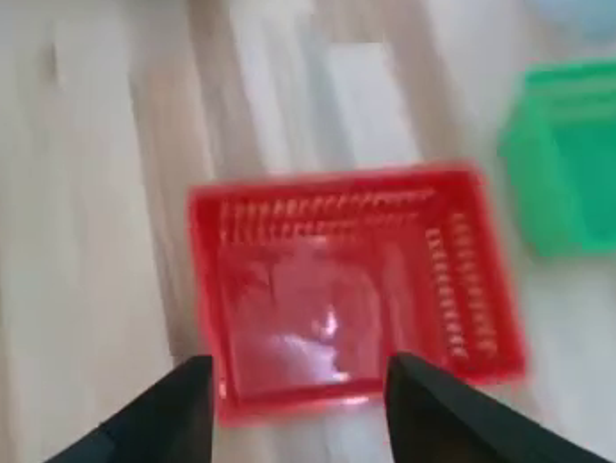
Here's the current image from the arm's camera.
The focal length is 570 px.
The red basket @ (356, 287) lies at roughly 34.9 centimetres from the camera.
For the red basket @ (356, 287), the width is 15.7 centimetres.
